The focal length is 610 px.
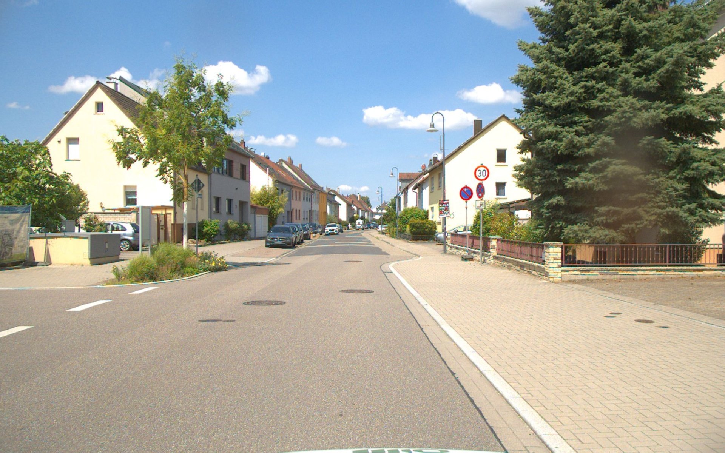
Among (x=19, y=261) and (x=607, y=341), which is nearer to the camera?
(x=607, y=341)

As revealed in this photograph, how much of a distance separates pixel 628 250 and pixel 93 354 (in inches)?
616

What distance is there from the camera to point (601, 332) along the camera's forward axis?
8456 millimetres

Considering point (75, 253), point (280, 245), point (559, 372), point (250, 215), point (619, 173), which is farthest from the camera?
point (250, 215)

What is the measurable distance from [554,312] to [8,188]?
2048 centimetres

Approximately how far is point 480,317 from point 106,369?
19.1 feet

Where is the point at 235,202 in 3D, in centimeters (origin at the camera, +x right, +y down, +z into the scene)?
(-1224, -173, 5589)

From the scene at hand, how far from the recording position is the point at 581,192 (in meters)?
17.4

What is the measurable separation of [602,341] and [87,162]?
126 feet

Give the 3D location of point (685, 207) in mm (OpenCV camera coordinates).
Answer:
(8398, -403, 16150)

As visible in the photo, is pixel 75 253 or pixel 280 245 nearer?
pixel 75 253

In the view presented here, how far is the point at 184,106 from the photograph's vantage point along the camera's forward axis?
20.7 metres

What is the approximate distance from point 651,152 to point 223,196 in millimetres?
41015

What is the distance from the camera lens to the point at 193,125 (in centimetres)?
1983

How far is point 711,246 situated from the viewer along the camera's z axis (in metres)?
22.2

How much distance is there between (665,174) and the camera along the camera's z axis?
16.3 metres

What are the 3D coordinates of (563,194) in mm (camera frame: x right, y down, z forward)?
(5710, -784, 17886)

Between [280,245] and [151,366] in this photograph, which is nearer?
[151,366]

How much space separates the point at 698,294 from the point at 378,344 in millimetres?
8117

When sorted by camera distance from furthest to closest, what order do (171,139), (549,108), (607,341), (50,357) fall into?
(171,139) → (549,108) → (607,341) → (50,357)

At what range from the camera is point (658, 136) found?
56.0 ft

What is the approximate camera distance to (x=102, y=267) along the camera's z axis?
21196mm

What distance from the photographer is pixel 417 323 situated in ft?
31.6
